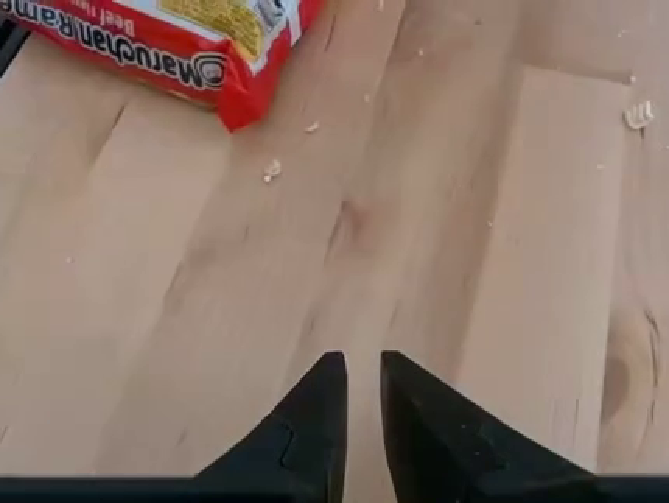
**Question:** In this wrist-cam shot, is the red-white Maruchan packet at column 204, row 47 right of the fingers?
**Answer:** No

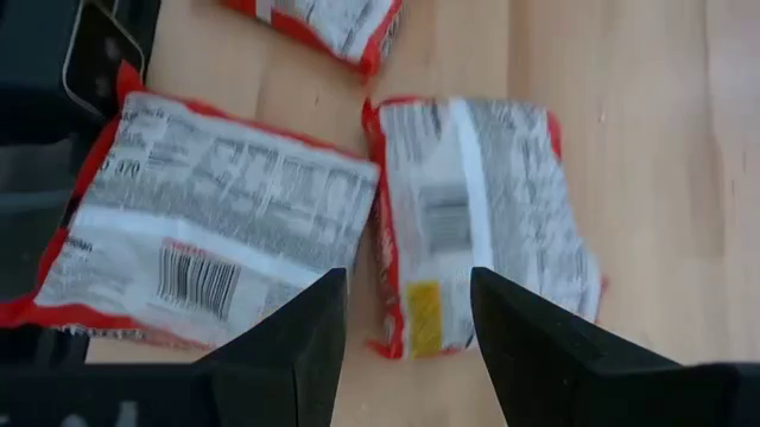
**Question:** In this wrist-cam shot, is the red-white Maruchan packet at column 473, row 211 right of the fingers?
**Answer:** Yes

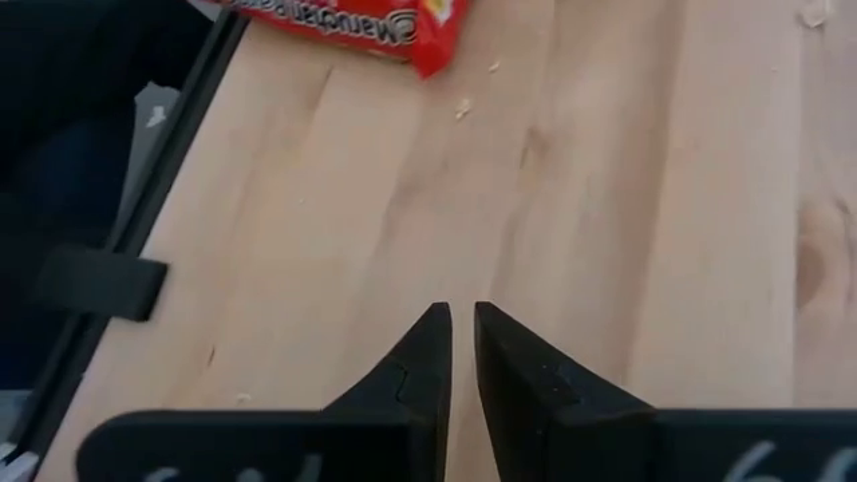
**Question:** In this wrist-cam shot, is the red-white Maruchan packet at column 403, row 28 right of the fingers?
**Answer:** No

